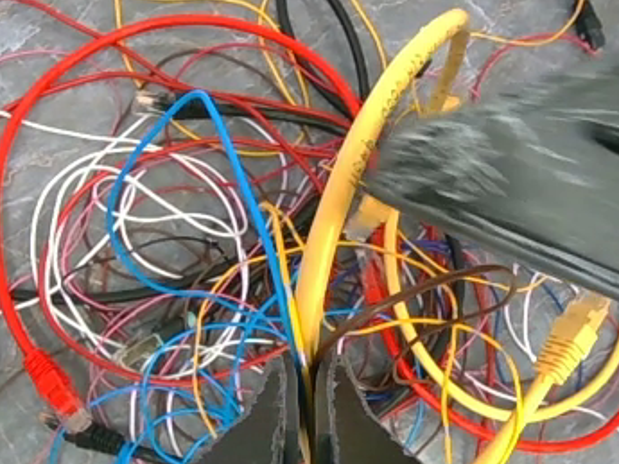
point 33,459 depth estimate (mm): 335
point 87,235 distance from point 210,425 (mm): 116
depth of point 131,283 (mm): 362
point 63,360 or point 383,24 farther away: point 383,24
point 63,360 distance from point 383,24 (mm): 272
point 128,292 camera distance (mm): 353
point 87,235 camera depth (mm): 363
